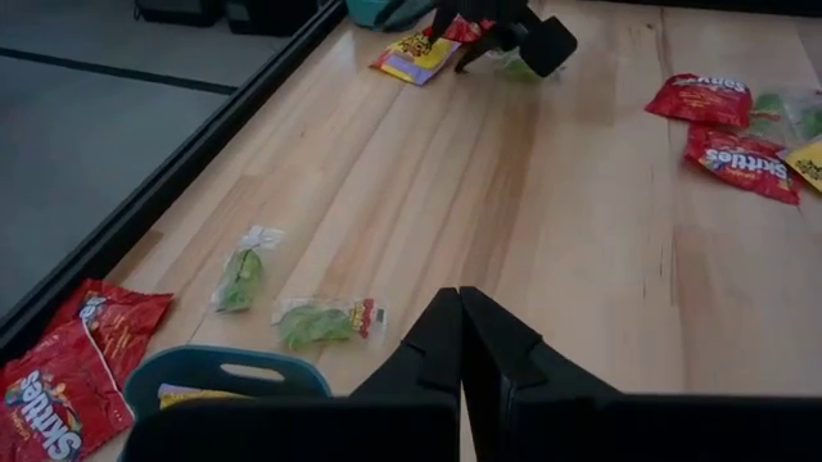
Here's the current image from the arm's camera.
Operator: To slide the yellow packet at <803, 159> horizontally in the image until it touches the small green packet at <249, 262>, which way does the yellow packet at <803, 159> move, right or left?
Robot: left
Operator: For someone facing the camera, would it be right to tell them the yellow packet at <803, 159> is on their left compared to the small green packet at <249, 262>?
Robot: yes
Operator: If you read the image row by row starting at the bottom edge, which of the small green packet at <249, 262> or the yellow packet at <803, 159> comes up first?
Robot: the small green packet
